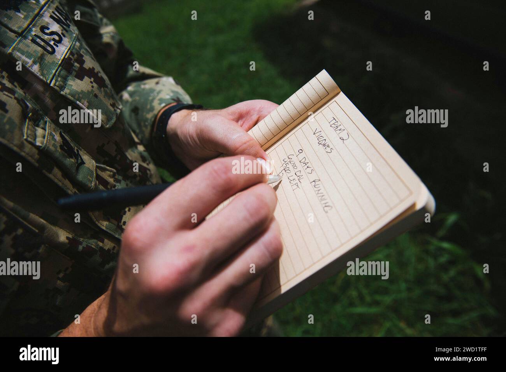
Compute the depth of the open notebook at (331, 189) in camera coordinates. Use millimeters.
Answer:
around 193 millimeters
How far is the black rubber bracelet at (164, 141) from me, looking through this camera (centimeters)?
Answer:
around 29.0 centimeters
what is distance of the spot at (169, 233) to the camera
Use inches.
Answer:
around 6.6 inches
